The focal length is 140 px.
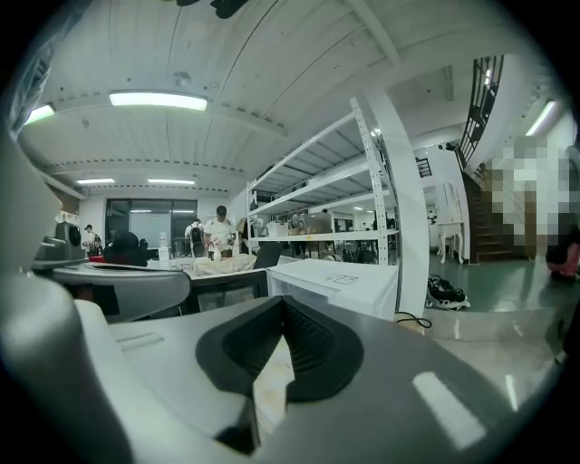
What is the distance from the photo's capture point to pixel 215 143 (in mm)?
2145

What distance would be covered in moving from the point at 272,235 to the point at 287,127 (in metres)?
1.84

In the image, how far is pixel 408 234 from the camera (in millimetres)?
860

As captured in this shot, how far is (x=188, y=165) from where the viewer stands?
265.7cm

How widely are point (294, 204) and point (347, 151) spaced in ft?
2.77

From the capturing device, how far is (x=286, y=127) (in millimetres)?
1997

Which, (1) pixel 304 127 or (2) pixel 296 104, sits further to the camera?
(1) pixel 304 127

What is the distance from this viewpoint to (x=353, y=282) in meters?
0.32

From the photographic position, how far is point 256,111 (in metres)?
1.58

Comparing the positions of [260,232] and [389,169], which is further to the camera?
[260,232]

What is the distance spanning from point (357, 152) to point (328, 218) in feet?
2.57

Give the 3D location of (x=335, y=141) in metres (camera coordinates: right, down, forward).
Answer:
(0.420, -0.784, 1.063)

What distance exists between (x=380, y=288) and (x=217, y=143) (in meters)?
3.02

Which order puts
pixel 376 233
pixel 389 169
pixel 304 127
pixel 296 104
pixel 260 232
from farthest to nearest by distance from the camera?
pixel 260 232, pixel 304 127, pixel 296 104, pixel 389 169, pixel 376 233

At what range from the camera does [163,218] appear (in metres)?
3.65

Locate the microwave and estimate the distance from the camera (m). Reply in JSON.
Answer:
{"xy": [334, 281], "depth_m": 0.343}

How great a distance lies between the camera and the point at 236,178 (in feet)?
11.25

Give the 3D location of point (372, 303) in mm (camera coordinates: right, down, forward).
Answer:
(155, 137, 213)
